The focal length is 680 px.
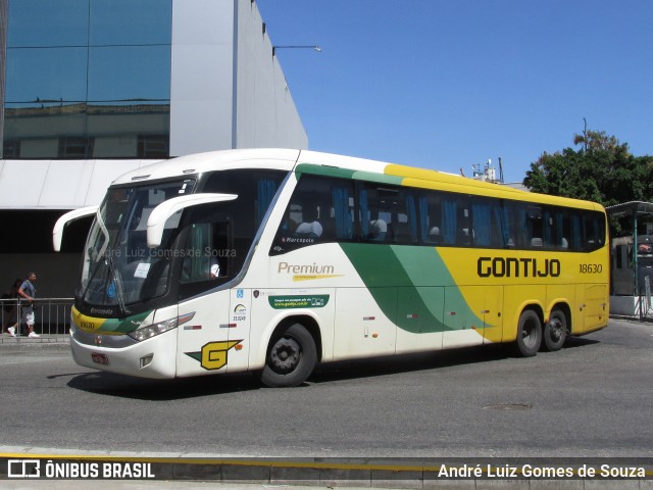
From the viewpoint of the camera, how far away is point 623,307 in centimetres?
2744

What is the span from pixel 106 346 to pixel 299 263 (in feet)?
9.92

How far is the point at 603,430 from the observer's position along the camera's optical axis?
25.3ft

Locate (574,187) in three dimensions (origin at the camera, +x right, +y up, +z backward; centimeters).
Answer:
(1391, 323, -3825)

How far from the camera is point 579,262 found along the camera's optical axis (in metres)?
16.0

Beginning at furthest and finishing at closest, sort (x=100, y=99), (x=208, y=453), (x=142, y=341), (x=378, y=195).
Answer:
(x=100, y=99) → (x=378, y=195) → (x=142, y=341) → (x=208, y=453)

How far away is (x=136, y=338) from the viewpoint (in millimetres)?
8914

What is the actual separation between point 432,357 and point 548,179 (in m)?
26.9

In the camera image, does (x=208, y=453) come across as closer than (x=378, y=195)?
Yes

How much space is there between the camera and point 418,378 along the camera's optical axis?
11.8 metres

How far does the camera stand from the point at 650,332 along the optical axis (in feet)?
68.2

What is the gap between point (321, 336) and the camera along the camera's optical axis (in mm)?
10680

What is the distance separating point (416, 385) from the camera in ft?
35.8

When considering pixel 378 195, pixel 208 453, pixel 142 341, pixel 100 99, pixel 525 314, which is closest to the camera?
pixel 208 453

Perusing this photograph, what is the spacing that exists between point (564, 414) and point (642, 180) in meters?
33.7

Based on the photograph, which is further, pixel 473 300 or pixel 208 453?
pixel 473 300

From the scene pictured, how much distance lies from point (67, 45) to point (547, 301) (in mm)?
16233

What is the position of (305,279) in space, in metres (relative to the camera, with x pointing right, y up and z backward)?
(-0.32, -0.52, -10.47)

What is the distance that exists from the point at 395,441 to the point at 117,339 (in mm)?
4061

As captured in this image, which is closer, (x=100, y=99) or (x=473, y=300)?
(x=473, y=300)

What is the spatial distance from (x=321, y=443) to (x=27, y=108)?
59.5ft

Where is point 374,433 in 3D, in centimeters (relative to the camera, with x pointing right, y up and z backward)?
(53, -205, -744)

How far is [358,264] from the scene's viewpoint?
442 inches
